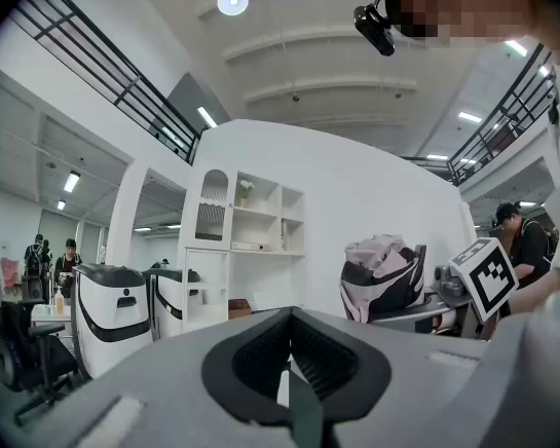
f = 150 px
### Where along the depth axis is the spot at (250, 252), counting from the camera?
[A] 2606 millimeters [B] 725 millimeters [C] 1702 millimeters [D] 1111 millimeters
D

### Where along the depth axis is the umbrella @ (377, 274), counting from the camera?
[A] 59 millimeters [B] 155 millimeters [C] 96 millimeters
B

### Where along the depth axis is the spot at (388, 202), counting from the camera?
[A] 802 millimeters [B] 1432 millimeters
B

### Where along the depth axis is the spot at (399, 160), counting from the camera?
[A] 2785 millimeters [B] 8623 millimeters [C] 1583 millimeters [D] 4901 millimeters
C

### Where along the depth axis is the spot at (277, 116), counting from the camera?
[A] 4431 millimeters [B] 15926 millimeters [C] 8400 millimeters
A

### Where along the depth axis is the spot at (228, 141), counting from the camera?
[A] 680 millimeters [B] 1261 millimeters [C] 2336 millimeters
C

